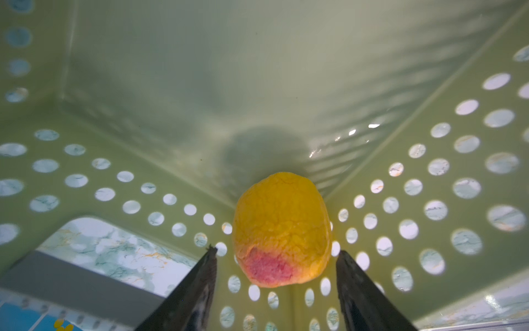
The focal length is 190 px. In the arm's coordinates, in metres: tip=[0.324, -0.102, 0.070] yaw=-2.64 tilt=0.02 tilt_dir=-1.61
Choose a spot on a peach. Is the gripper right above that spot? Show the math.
Peach: pixel (281, 229)
Spot straight below the gripper: (272, 239)
Error right in the image ≈ 0.006 m
Error up in the image ≈ 0.005 m
Image right, in the arm's axes = (cos(yaw), sin(yaw)) = (cos(-2.64), sin(-2.64)) = (-0.877, -0.481)
Image up, in the arm's axes = (-sin(yaw), cos(yaw)) = (0.481, -0.877)
Move = error right × image right + error up × image up = 0.006 × (-0.877, -0.481) + 0.005 × (0.481, -0.877) = (-0.003, -0.007) m
Target = tip + move = (0.324, -0.102) + (-0.003, -0.007) = (0.321, -0.109) m
Length of the move = √((-0.003)² + (-0.007)²) = 0.008 m
Lined up (within 0.02 m)? 0.008 < 0.02, so yes
